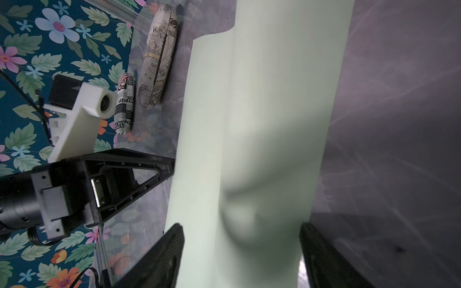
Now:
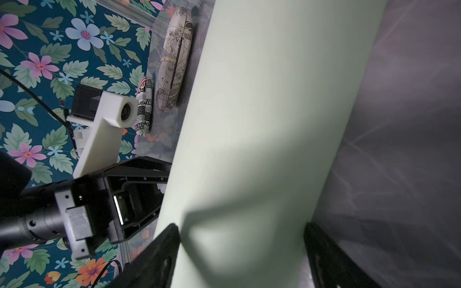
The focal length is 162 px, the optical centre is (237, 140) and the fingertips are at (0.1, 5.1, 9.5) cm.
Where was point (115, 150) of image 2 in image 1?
[92, 145]
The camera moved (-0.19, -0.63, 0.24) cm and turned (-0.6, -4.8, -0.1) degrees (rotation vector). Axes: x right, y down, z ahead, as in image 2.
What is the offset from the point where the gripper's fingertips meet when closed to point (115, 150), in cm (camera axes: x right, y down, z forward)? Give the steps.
In image 1: (92, 145)
Lens distortion: small
Without the rotation = (92, 145) rotated by (0.6, 4.8, 0.1) degrees = (115, 143)
Shift in y = 143 - 150 = -7 px, too small to triangulate
Depth by eye: about 18.2 cm
Right of the camera = (x - centre x) * depth / focal length = (115 - 237) * 18.2 / 162 = -13.7 cm
Down from the camera = (y - centre y) * depth / focal length = (150 - 140) * 18.2 / 162 = 1.1 cm
From the fingertips = (right, down, depth) - fingertips = (-13.7, 1.1, 18.2) - (0.1, 5.1, 9.5) = (-13.8, -4.0, 8.7) cm
Would closing now pinch that exact spot? no
